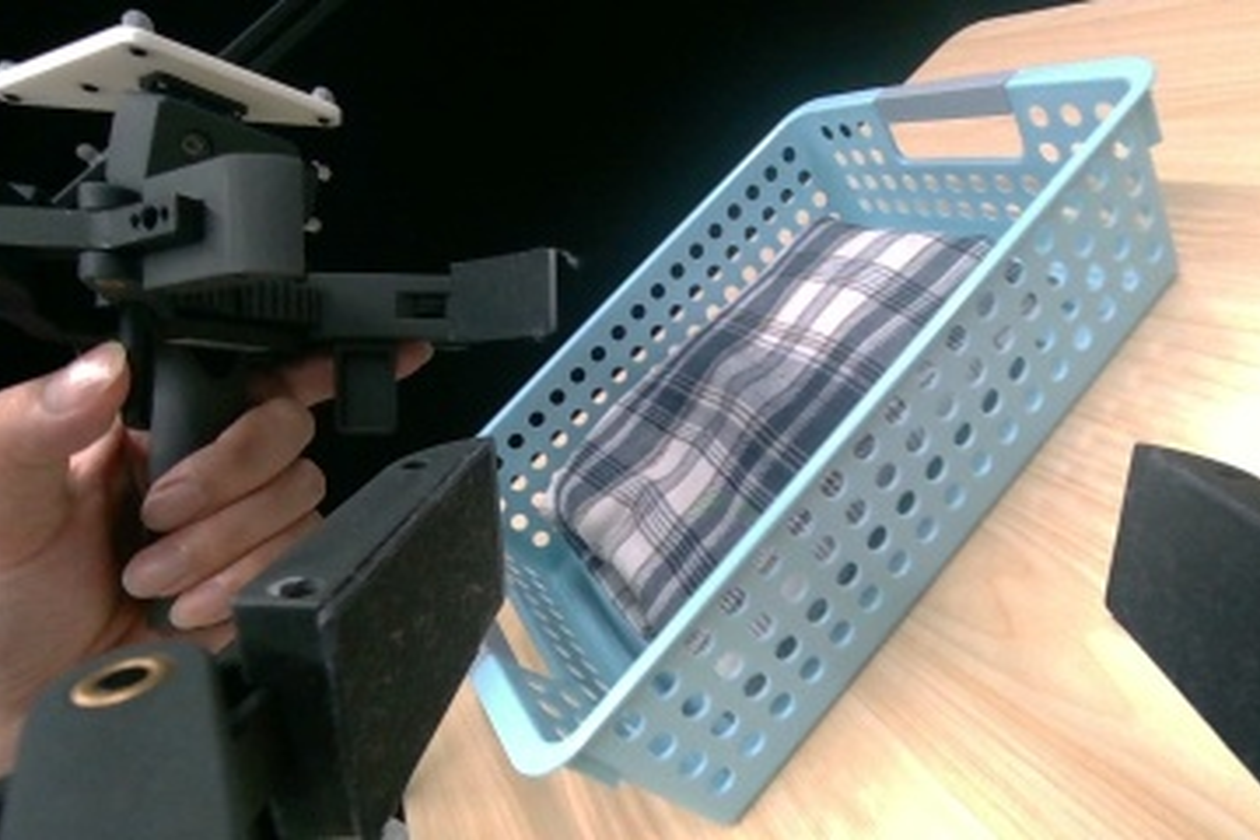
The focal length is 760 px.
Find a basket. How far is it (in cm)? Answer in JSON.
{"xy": [677, 715], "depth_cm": 22.1}
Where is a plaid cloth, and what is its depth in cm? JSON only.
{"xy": [701, 442], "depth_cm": 31.1}
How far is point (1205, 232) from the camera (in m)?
0.301
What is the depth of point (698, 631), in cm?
22.1
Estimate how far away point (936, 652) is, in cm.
25.2
